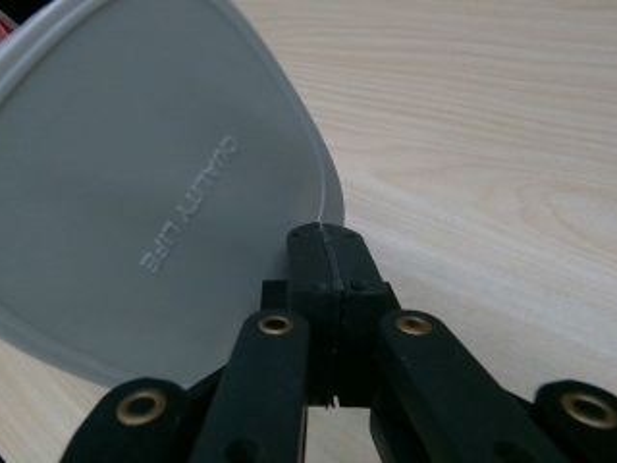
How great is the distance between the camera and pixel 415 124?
26.8cm

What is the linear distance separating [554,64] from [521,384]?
0.649ft

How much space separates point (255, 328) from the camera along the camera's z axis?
70 millimetres

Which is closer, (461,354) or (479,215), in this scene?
(461,354)

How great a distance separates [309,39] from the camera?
0.338 meters

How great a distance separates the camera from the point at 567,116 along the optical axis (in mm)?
245

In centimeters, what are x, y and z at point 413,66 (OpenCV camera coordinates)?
(7.3, -11.5, 29.4)

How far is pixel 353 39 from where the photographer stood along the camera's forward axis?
1.065ft

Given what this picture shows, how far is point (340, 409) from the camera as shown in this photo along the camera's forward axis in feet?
0.629

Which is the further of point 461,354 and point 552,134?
point 552,134

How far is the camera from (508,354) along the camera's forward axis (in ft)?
0.621

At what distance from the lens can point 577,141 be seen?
0.771 ft

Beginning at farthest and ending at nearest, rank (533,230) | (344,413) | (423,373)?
1. (533,230)
2. (344,413)
3. (423,373)

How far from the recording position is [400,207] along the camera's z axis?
0.788 feet

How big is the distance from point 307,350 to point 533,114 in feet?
0.795

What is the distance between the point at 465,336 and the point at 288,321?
0.488 feet

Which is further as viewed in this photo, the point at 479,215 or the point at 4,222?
the point at 479,215

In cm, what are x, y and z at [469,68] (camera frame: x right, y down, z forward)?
(10.6, -10.8, 28.1)

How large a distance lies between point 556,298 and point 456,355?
0.160 m

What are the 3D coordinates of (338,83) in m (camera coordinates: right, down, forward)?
(0.021, -0.107, 0.304)

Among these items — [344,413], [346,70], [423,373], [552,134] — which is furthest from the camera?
[346,70]

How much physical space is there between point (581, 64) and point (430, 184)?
0.401ft

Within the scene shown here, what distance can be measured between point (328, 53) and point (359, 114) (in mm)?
74
